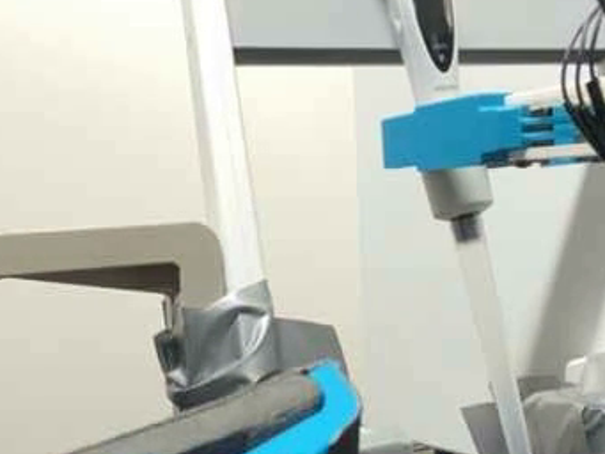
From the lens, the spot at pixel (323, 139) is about 1.280 m away.
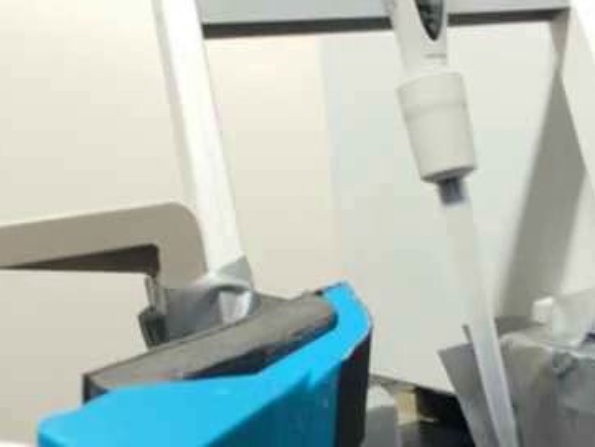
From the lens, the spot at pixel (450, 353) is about 0.576 m away.
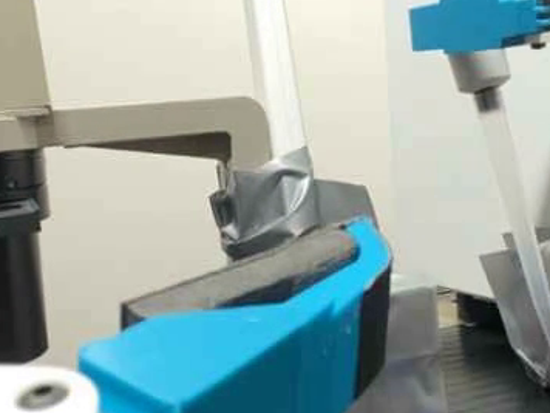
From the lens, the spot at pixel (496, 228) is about 0.646 m away.
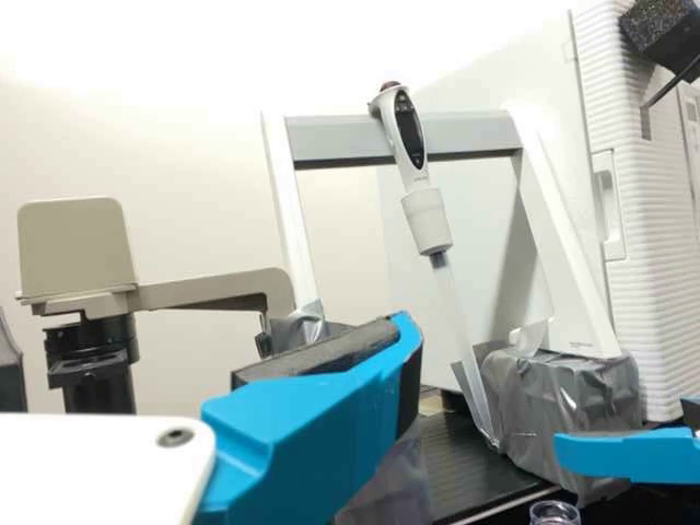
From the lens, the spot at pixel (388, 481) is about 0.394 m away.
